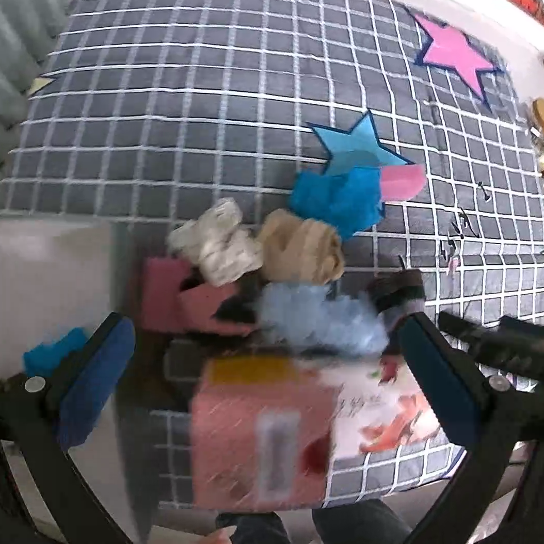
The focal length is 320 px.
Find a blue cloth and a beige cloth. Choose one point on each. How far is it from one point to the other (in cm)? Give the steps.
Blue cloth: pixel (347, 200), depth: about 26.9 cm
Beige cloth: pixel (301, 251), depth: about 26.2 cm
Offset across the image: about 6.0 cm
Depth offset = 26.9 - 26.2 = 0.7 cm
Distance = sqrt(offset across the image^2 + depth offset^2) = sqrt(6.0^2 + 0.7^2) = 6.0 cm
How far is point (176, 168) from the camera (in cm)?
31.5
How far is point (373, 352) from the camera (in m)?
0.263
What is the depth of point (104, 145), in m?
0.309
